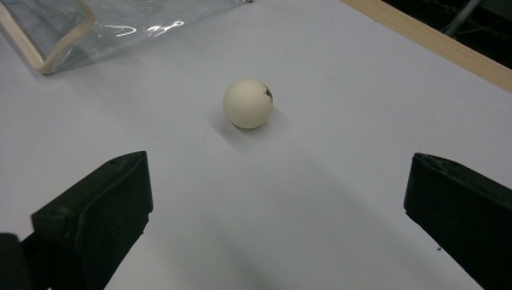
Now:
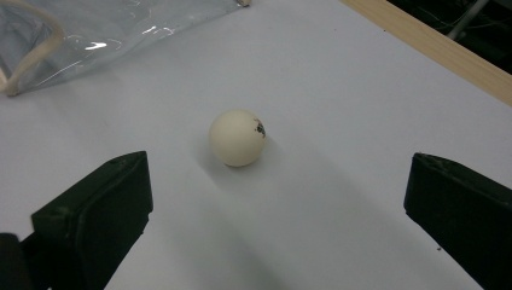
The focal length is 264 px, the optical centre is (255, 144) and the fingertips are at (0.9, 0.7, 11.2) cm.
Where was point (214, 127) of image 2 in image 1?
[229, 92]
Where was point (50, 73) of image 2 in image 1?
[78, 56]
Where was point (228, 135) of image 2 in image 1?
[241, 98]
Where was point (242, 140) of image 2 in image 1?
[253, 103]
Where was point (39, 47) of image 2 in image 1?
[73, 30]
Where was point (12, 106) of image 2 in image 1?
[47, 84]
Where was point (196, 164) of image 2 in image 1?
[210, 128]
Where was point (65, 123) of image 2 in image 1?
[95, 97]
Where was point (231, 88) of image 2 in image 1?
[239, 68]
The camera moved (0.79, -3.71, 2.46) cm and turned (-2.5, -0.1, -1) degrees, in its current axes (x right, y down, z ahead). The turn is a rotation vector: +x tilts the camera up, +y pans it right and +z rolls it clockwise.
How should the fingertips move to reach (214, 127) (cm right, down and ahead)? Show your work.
In image 1: (229, 92)
Lens distortion: small
With the camera's turn undone = (229, 92) rotated by (2.5, 0.1, 1) degrees = (230, 79)
Disparity in y = 79 - 127 = -48 px
Pixels from centre = 79 - 144 = -65 px
Depth = (focal length * move down - pixels from centre * move ahead) / disparity = (264 * (-3.71) - (-65) * 2.46) / (-48) = (-979.44 - (-159.9)) / (-48) = -819.54 / (-48) = 17.1 cm
Right of the camera = (x - centre x) * depth / focal length = (214 - 255) * 17.1 / 264 = -2.7 cm
Down from the camera = (y - centre y) * depth / focal length = (127 - 144) * 17.1 / 264 = -1.1 cm
Offset = (right, down, depth) - fingertips = (-2.7, -1.1, 17.1) - (0.9, 0.7, 11.2) = (-3.6, -1.8, 5.9) cm
Would closing now pinch that exact spot? no
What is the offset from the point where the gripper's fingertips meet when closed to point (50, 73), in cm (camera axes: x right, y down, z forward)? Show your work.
In image 1: (78, 56)
Lens distortion: small
With the camera's turn undone = (78, 56) rotated by (2.5, 0.1, 1) degrees = (78, 40)
Disparity in y = 40 - 73 = -33 px
Pixels from centre = 40 - 144 = -104 px
Depth = (focal length * move down - pixels from centre * move ahead) / disparity = (264 * (-3.71) - (-104) * 2.46) / (-33) = (-979.44 - (-255.84)) / (-33) = -723.6 / (-33) = 21.9 cm
Right of the camera ~ -17.3 cm
Down from the camera ~ -6.0 cm
Offset = (right, down, depth) - fingertips = (-17.3, -6.0, 21.9) - (0.9, 0.7, 11.2) = (-18.2, -6.7, 10.7) cm
Would closing now pinch that exact spot? no
